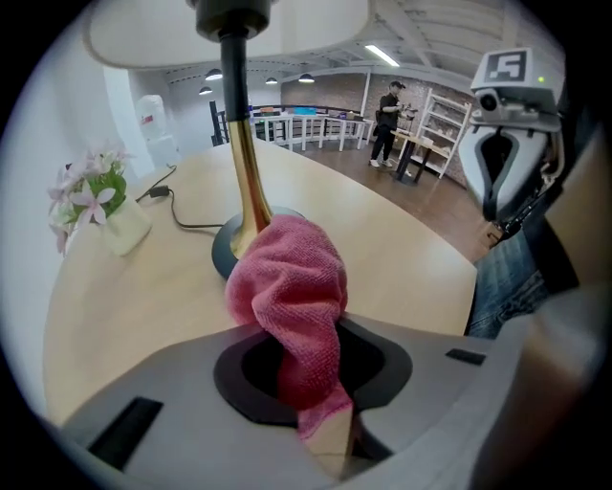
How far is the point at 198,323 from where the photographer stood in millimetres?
117

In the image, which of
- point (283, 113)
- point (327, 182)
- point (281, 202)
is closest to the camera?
point (281, 202)

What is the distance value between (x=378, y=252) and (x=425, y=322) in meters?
0.11

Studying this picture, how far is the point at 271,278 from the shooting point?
0.246ft

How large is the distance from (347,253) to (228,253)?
0.15 m

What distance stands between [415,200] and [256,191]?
96.46 inches

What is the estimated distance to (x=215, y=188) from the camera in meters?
0.29

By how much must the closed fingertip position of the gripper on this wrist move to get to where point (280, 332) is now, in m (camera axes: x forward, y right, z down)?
(-0.045, -0.021, -0.008)

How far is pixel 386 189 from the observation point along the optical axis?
1943 millimetres

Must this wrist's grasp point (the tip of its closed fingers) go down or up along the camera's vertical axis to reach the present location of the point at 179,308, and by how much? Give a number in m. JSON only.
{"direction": "down", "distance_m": 0.023}

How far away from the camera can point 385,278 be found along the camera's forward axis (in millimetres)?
162

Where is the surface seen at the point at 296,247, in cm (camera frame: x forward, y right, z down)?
(8.2, -0.6, 0.3)

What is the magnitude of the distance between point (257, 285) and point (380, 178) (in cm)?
269.0

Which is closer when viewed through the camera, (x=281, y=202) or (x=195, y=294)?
(x=195, y=294)

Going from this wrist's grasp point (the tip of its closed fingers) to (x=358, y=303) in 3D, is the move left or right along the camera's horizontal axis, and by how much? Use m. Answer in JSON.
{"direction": "right", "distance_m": 0.046}

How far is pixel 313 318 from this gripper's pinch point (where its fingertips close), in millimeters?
46

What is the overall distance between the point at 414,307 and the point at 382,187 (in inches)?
90.25

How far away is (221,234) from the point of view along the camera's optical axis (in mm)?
169

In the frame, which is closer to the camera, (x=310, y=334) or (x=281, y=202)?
(x=310, y=334)

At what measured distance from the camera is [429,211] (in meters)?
1.67

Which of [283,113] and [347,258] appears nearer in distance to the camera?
[347,258]

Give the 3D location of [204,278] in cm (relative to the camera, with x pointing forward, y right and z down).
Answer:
(15.1, -12.6, 4.6)

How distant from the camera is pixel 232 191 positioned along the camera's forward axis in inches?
11.02

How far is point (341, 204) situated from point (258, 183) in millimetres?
181

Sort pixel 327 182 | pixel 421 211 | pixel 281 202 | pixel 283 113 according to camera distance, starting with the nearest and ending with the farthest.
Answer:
pixel 281 202 → pixel 327 182 → pixel 421 211 → pixel 283 113

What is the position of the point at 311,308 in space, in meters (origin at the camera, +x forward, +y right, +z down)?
(0.070, 0.002, 0.034)

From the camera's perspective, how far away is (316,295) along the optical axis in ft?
0.25
